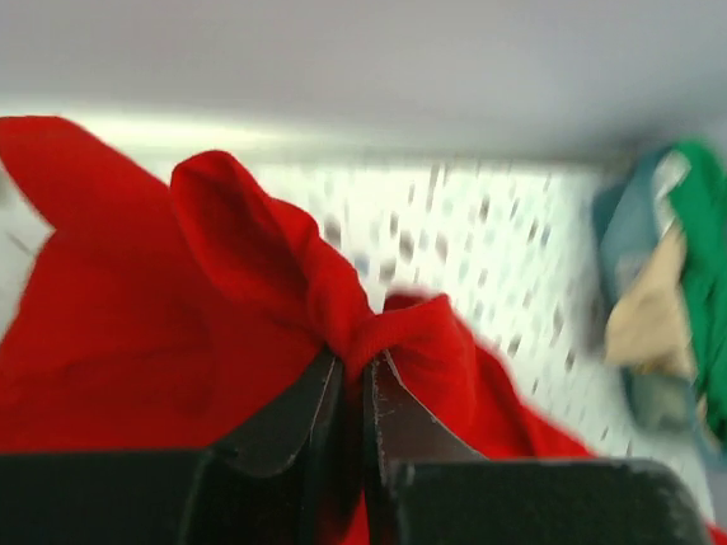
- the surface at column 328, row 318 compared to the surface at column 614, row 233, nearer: surface at column 328, row 318
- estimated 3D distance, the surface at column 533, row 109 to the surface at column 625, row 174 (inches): 10.7
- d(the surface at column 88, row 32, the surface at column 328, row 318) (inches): 7.9
